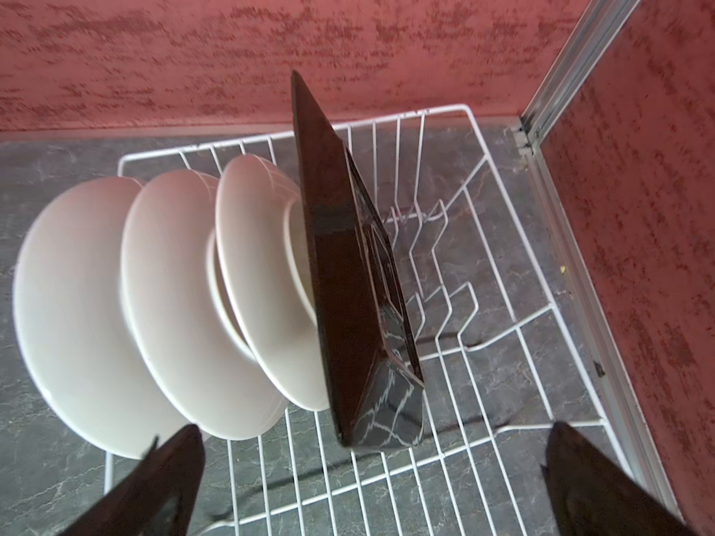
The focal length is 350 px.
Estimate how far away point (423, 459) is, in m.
0.324
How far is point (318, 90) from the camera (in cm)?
45.7
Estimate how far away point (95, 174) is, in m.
0.423
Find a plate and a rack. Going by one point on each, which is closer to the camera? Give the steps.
Plate: at (210, 378), depth ≈ 20.6 cm
Rack: at (383, 480), depth ≈ 31.4 cm
Depths: 20.6 < 31.4
Closer: plate
